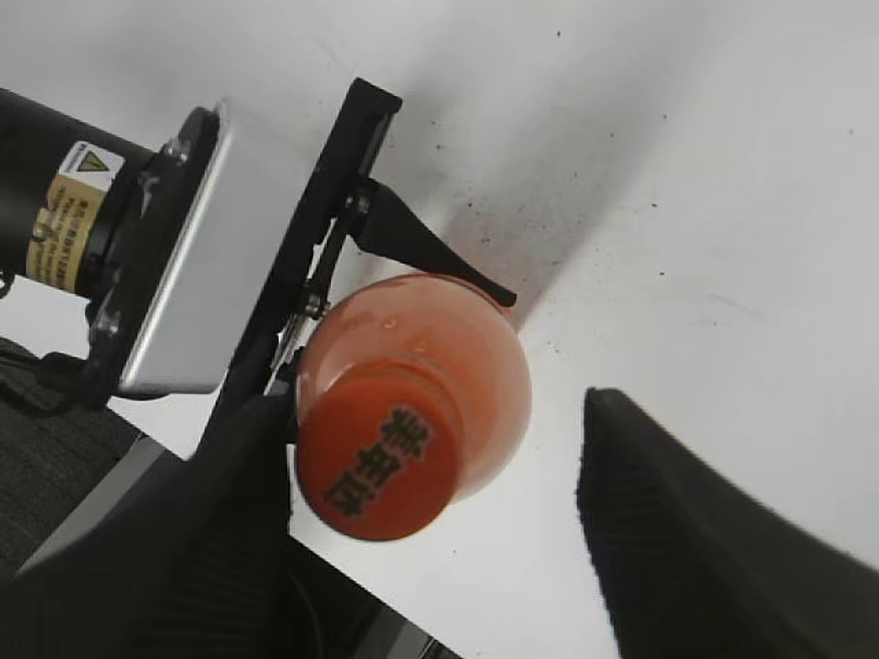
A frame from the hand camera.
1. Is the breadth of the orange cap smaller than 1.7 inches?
Yes.
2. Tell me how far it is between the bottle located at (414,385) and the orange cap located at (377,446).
0.5 inches.
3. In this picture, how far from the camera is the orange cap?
4.3 inches.
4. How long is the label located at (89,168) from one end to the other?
1.8 inches.
